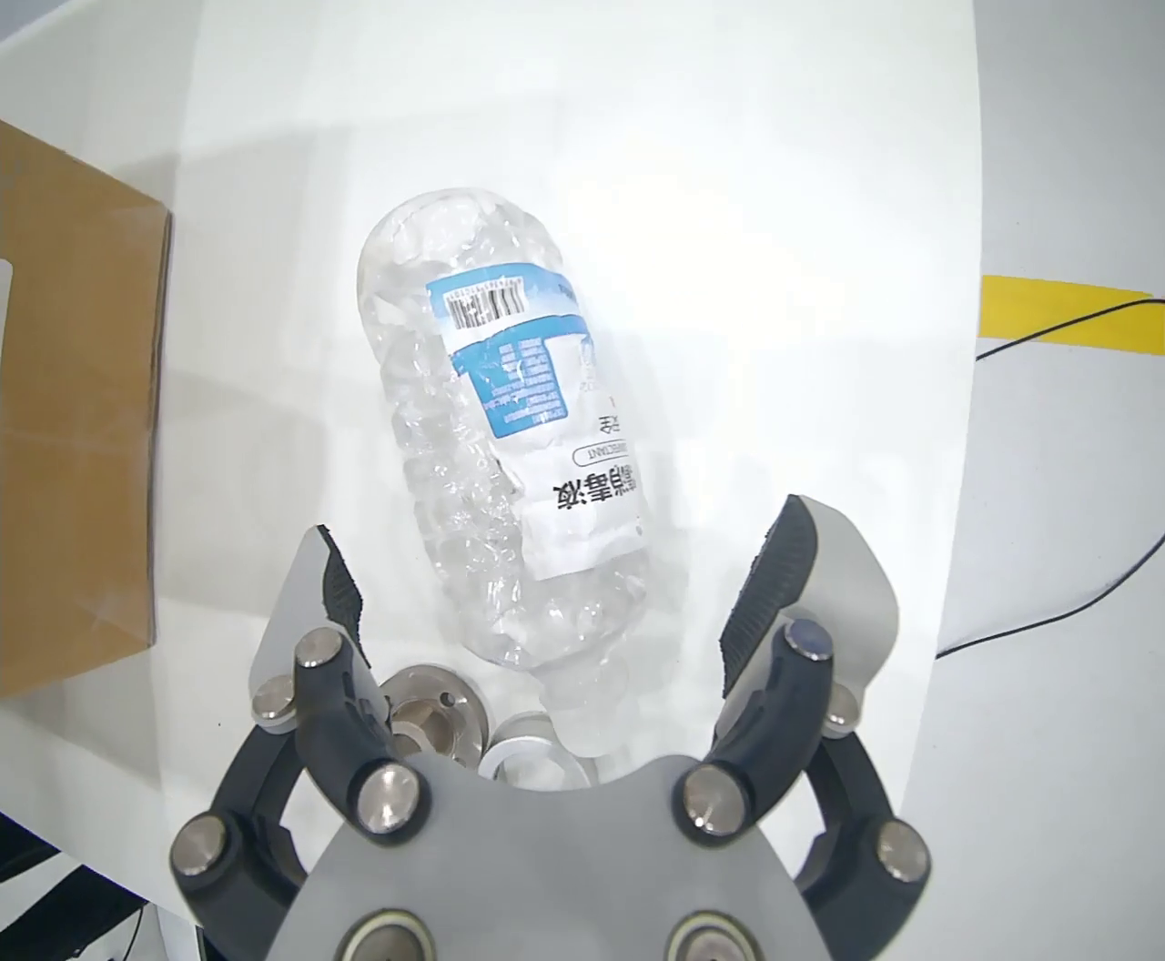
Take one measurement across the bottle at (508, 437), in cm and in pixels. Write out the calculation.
Physical size ≈ 21.1 cm
Edges: (433, 193), (607, 752)
Apparent size = √((607 − 433)² + (752 − 193)²) = 585 px
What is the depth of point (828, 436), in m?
0.157
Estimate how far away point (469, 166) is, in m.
0.178
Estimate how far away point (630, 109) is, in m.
0.164
